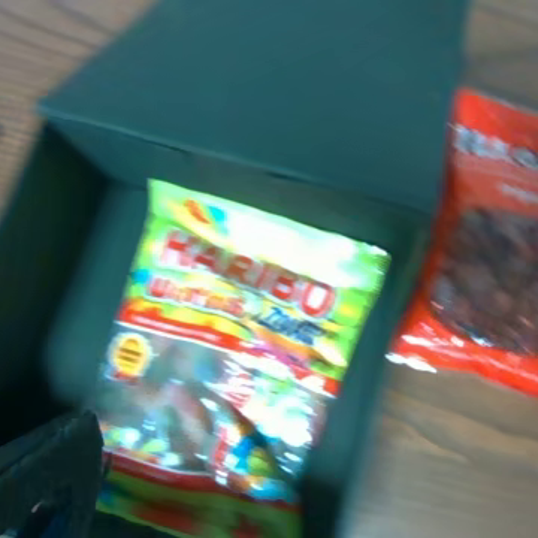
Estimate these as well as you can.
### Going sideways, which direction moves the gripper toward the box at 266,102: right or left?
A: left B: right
A

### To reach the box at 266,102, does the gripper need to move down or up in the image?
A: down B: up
B

